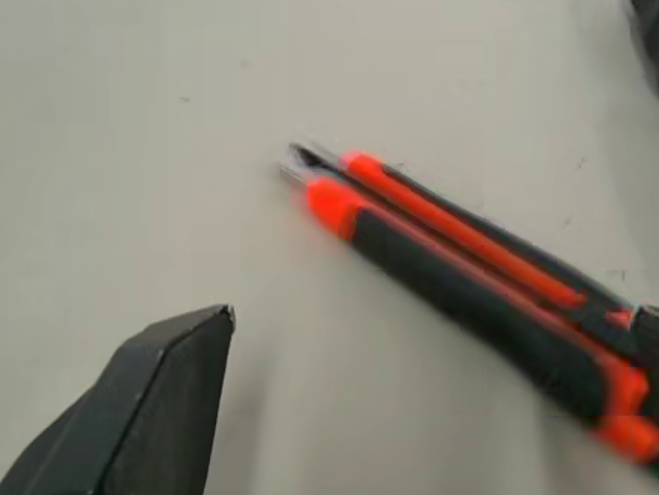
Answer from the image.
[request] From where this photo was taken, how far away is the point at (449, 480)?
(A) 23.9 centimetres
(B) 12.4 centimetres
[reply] B
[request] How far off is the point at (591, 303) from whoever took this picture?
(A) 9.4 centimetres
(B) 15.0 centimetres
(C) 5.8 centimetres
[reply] B
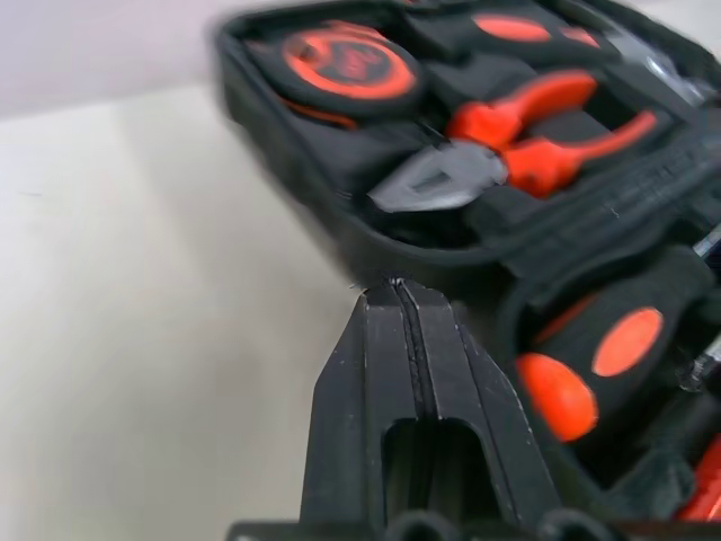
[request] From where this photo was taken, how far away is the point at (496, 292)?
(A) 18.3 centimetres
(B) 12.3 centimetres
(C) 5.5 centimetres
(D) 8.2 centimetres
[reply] B
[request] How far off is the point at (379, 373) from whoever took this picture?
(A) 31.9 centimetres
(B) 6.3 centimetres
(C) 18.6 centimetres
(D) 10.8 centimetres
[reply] B
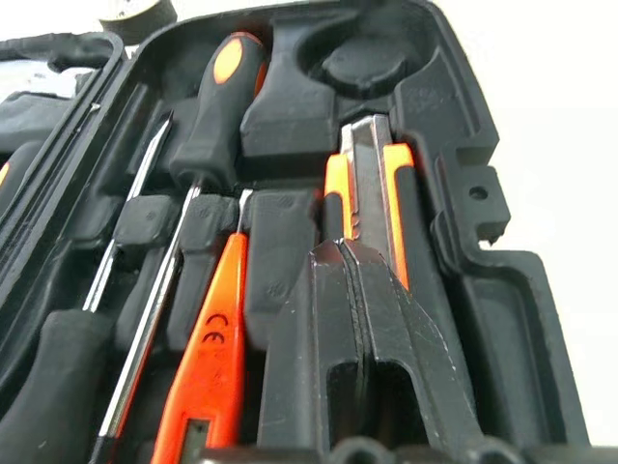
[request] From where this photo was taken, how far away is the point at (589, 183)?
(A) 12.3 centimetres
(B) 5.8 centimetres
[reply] A
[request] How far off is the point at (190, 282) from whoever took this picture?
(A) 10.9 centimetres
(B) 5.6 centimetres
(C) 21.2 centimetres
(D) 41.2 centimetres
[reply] A
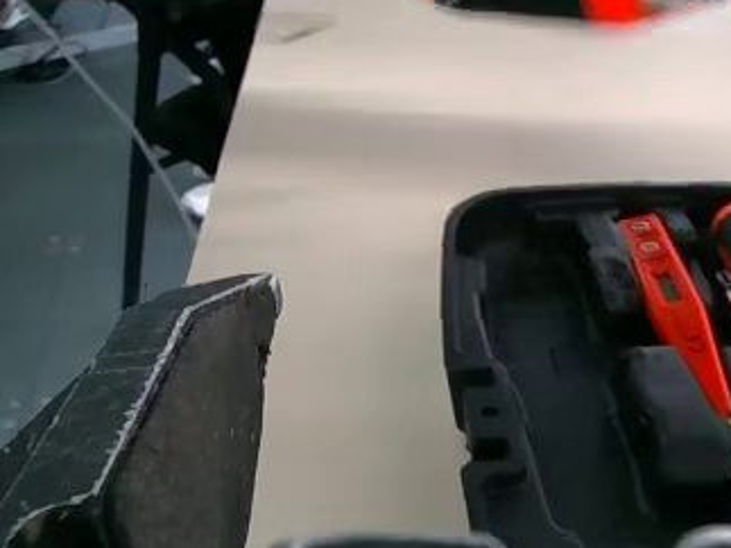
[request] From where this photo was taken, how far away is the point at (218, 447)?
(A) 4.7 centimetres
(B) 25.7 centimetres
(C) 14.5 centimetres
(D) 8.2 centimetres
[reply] D
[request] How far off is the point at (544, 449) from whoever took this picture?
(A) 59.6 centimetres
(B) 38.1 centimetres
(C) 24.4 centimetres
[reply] C
